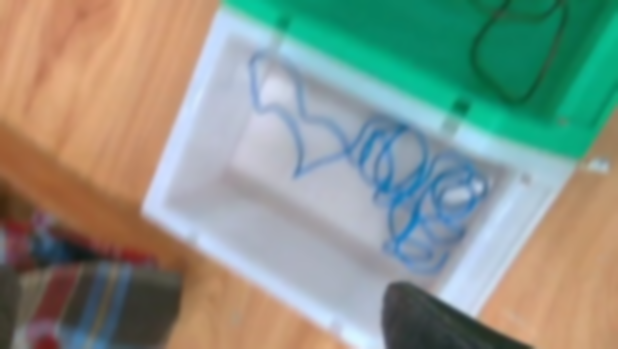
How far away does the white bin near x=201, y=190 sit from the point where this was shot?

0.386 m

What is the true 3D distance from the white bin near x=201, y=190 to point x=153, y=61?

0.098 m

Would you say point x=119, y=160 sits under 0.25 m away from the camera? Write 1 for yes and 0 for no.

0

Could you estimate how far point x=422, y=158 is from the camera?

0.372 m

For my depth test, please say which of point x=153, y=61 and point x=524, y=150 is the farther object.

point x=153, y=61

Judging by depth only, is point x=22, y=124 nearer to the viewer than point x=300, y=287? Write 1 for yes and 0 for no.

0

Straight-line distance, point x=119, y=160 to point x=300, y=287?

0.182 m

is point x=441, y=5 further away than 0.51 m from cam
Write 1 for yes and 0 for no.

0

